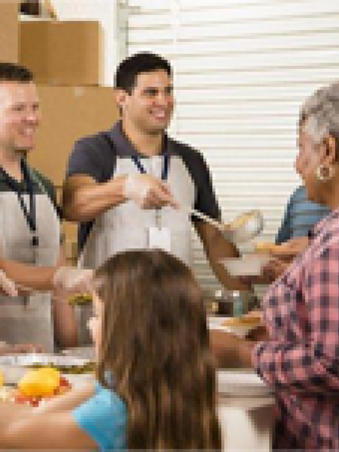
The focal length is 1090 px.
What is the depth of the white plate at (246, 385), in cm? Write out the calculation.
Endpoints: (217, 390), (270, 390)
Physical span ~ 12.1 cm
Span in the image = 270 - 217 = 53 px
Distance from the camera = focal length * physical span / span in the image = 1090 * 12.1 / 53 = 248.8 cm
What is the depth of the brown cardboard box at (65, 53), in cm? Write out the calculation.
Endpoints: (19, 53), (100, 53)
Physical span ~ 33.8 cm
Span in the image = 100 - 19 = 81 px
Distance from the camera = focal length * physical span / span in the image = 1090 * 33.8 / 81 = 454.8 cm
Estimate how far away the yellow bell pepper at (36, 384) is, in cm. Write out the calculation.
Endpoints: (18, 383), (59, 383)
Physical span ~ 8.9 cm
Span in the image = 59 - 18 = 41 px
Distance from the camera = focal length * physical span / span in the image = 1090 * 8.9 / 41 = 236.6 cm
